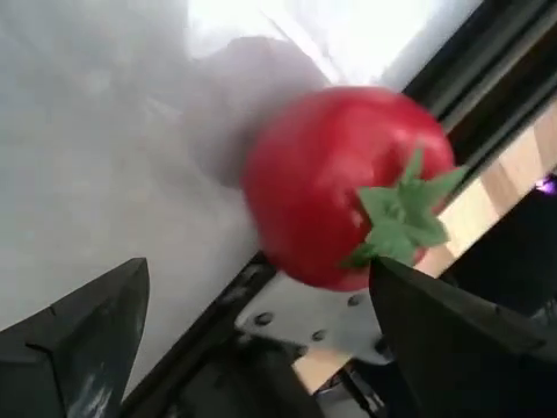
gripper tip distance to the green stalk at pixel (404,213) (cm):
4.9
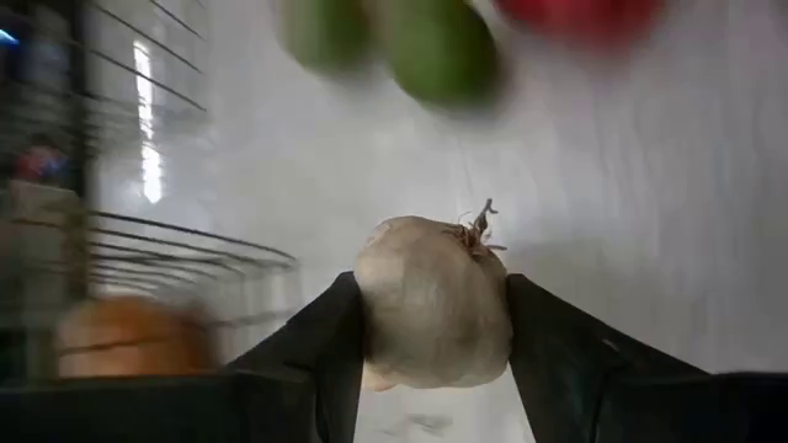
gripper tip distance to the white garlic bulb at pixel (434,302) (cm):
1.8
